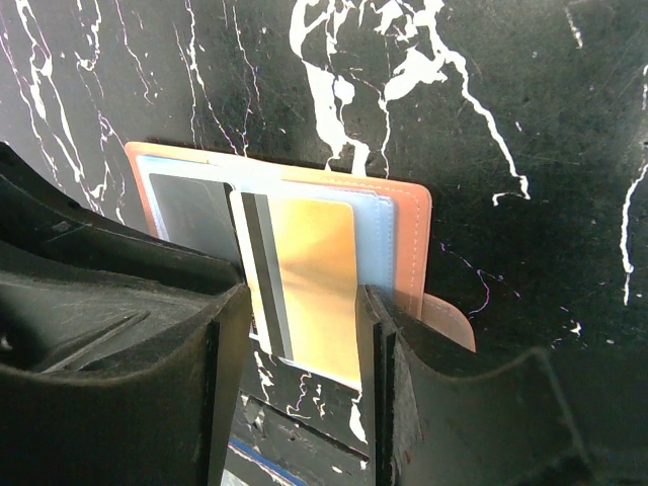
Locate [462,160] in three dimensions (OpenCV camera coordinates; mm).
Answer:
(40, -25, 116)

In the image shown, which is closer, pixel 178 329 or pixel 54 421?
pixel 54 421

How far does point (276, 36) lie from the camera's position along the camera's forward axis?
0.132 m

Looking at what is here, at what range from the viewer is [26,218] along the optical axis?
0.161 metres

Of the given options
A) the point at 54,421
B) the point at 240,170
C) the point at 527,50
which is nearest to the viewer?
the point at 54,421

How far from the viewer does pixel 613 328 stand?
0.112 metres

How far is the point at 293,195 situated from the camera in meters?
0.149

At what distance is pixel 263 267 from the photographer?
17.3 cm

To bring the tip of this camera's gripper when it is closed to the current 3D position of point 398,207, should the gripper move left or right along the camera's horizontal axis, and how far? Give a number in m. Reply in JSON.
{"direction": "right", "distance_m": 0.032}

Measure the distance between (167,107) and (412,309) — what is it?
13.8 cm

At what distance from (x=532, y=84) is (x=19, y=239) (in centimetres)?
19.3

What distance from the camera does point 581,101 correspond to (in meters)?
0.093

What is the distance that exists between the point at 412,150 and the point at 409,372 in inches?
2.89

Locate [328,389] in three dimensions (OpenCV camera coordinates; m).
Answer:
(0.002, 0.074, 0.206)

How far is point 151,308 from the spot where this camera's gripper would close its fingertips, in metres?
0.059

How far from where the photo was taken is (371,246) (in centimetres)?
14.0

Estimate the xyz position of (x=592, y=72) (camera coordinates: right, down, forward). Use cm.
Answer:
(6.1, -4.0, 9.0)

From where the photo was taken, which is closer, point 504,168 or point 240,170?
point 504,168

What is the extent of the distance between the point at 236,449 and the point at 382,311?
0.257 metres

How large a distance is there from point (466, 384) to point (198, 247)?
17.3 cm

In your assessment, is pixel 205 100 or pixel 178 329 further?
pixel 205 100

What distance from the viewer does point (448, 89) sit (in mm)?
109

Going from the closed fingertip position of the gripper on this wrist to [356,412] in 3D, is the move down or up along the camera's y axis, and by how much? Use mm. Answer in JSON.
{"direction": "down", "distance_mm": 67}

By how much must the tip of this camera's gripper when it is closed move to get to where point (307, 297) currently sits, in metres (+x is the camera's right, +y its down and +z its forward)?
(0.001, 0.004, 0.019)

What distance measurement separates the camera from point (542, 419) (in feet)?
0.123

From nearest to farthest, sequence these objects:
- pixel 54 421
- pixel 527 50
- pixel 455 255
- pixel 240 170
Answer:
pixel 54 421 < pixel 527 50 < pixel 455 255 < pixel 240 170

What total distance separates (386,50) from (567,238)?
0.073m
